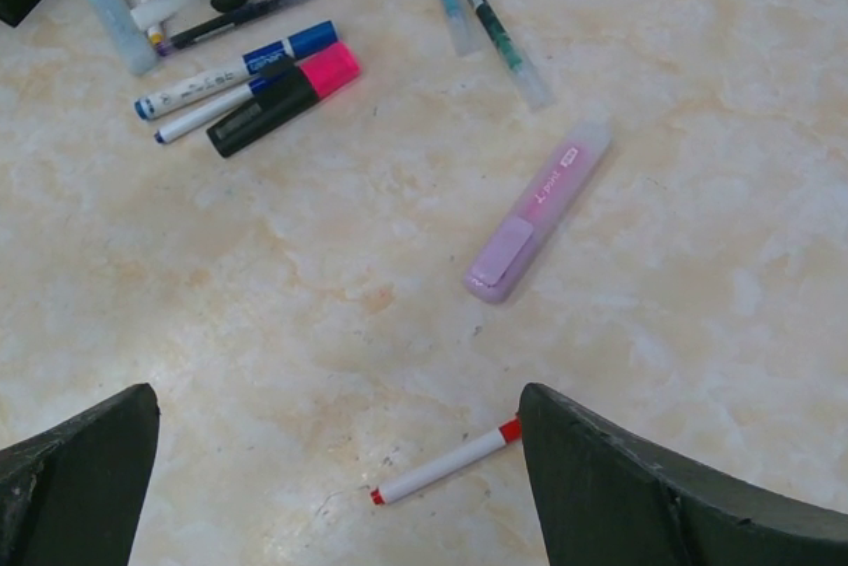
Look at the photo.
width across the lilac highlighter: 1 in
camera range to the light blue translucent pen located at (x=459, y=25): 15 in
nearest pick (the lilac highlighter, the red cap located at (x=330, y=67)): the lilac highlighter
